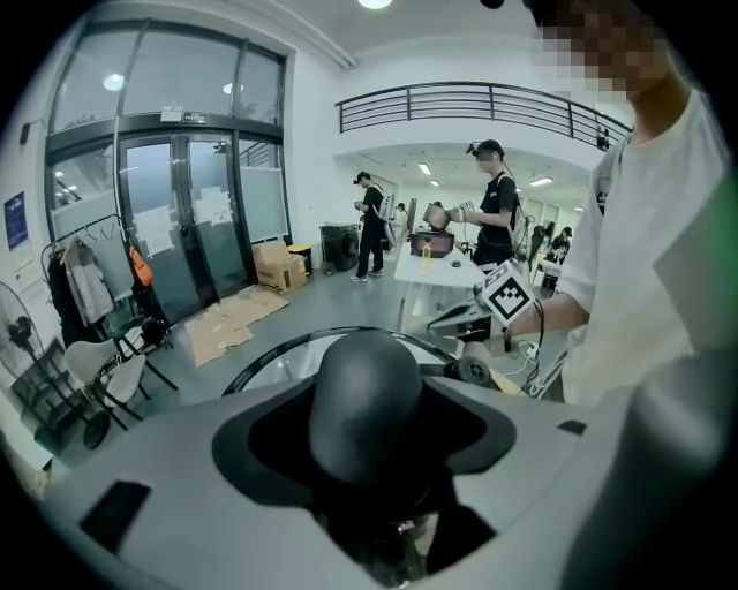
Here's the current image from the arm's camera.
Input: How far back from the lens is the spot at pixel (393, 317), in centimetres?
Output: 195.6 cm
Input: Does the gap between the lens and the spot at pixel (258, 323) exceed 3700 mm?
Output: no
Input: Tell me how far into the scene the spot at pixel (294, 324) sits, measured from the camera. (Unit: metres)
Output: 1.803 m
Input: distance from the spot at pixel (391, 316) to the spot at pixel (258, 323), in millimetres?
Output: 1531 mm
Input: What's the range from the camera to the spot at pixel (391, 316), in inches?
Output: 78.0 in
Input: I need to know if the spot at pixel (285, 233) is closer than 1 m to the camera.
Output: no
